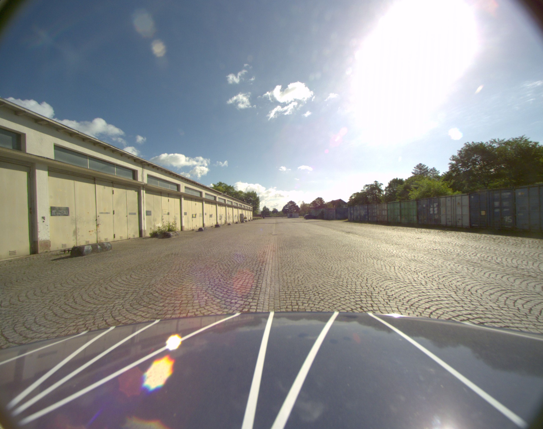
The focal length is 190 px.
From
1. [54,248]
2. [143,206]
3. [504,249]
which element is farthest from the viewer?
[143,206]

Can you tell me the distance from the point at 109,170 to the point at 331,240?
14.2 meters

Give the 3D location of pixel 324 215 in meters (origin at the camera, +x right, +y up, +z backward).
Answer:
(14.83, 0.34, -54.33)

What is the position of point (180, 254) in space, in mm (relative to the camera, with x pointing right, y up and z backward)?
(-3963, -1642, -8204)

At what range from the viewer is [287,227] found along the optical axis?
2480cm

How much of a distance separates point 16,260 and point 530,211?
24237mm

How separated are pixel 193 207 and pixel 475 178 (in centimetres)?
4348

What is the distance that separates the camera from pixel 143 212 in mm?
13912

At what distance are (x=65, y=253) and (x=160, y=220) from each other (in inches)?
328

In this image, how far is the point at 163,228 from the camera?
1403 cm

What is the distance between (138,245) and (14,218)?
485 cm

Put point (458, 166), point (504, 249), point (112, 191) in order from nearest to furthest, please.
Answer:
point (504, 249) → point (112, 191) → point (458, 166)

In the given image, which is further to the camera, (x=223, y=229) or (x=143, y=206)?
(x=223, y=229)

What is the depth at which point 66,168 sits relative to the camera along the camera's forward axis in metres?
8.63

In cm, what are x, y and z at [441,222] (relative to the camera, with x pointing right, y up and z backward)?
(1437, -50, -1626)

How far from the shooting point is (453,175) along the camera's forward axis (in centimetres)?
3923

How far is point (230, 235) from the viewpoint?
51.8 feet

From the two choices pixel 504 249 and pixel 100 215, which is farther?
pixel 100 215

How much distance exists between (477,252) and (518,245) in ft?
8.55

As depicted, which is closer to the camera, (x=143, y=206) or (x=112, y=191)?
(x=112, y=191)

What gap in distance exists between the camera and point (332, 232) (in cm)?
1732

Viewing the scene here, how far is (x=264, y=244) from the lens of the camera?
36.8 feet

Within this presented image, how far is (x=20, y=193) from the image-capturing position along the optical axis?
290 inches
